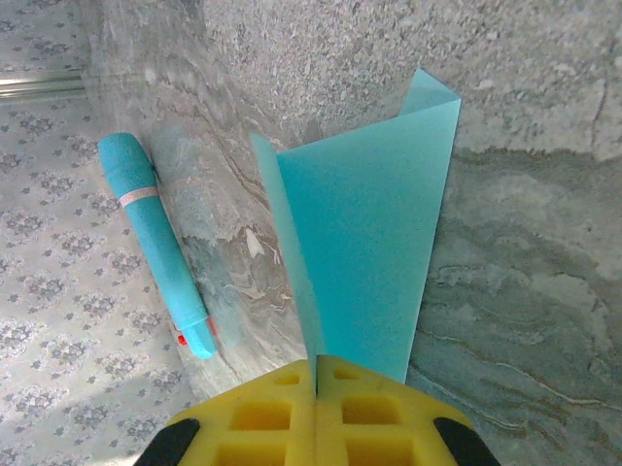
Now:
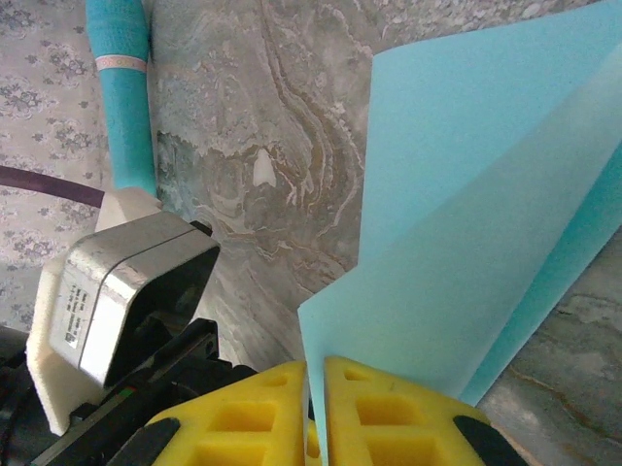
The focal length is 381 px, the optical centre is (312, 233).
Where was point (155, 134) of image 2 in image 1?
[180, 239]
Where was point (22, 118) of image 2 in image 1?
[84, 261]
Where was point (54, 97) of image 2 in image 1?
[103, 235]
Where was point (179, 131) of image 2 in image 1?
[194, 232]
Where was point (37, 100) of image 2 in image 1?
[90, 242]
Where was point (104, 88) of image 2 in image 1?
[131, 219]
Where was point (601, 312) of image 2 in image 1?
[455, 275]
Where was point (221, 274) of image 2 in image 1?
[257, 336]
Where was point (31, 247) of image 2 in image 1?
[118, 366]
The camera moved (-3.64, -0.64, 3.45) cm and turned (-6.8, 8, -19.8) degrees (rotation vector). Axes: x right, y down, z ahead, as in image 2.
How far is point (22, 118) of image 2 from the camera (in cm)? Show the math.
In image 1: (84, 261)
Lens distortion: small
Without the rotation = (84, 261) rotated by (6.8, -8, 19.8) degrees = (15, 119)
Parallax in x = 15 - 22 = -7 px, too small to triangulate
Estimated depth: about 56.0 cm
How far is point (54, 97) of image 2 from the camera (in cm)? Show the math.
In image 1: (103, 235)
Lens distortion: small
Without the rotation = (103, 235) rotated by (6.8, -8, 19.8) degrees = (45, 99)
Parallax in x = 45 - 54 = -9 px, too small to triangulate
Estimated depth: about 57.9 cm
